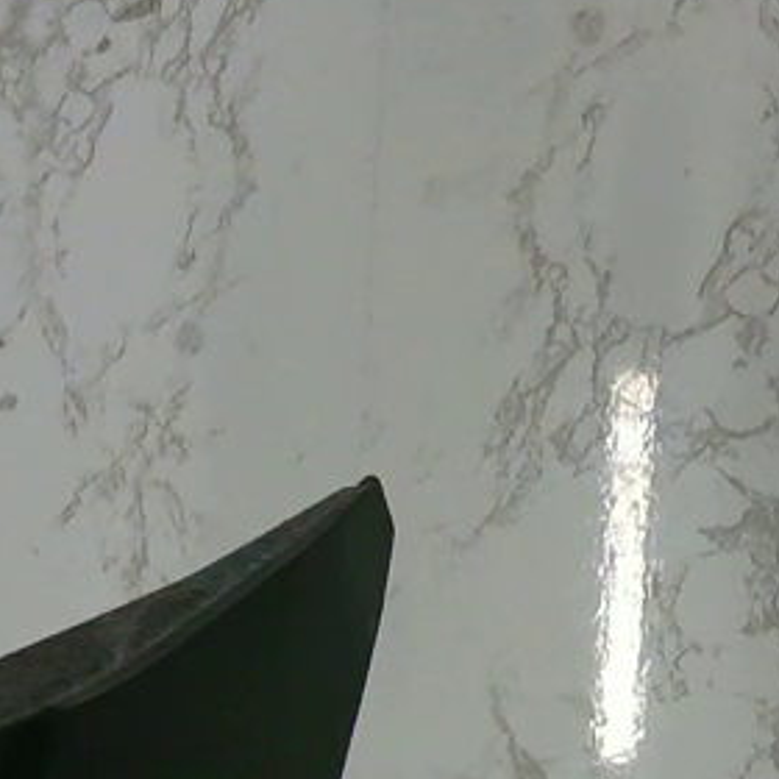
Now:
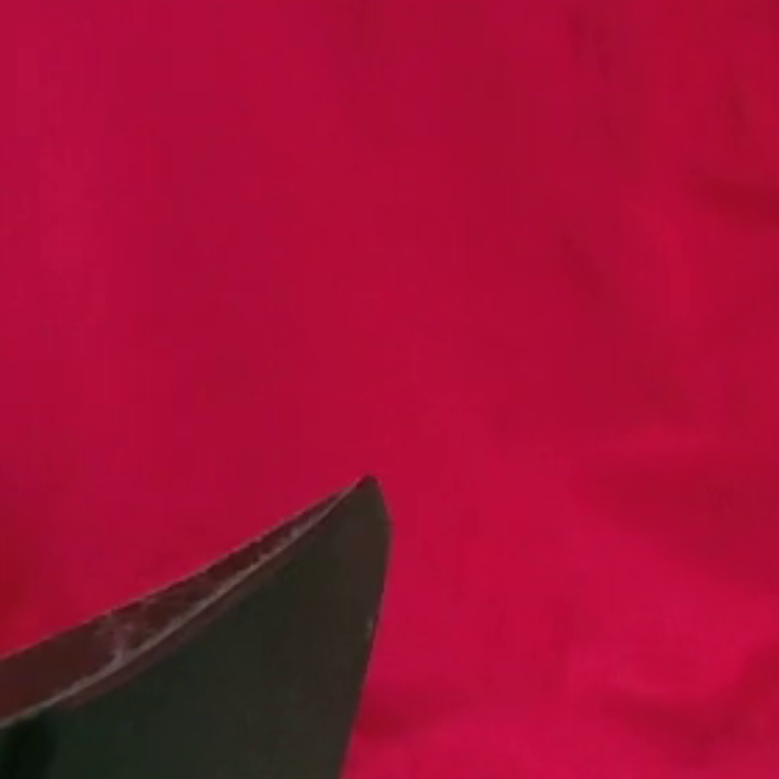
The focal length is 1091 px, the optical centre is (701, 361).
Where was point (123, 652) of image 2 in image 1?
on the gripper
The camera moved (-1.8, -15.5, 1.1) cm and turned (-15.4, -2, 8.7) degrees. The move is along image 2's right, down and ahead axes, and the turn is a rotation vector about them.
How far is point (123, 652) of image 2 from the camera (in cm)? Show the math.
Same point in image 1: it moves with the camera, so can't triangulate
Depth by eye: about 9.0 cm
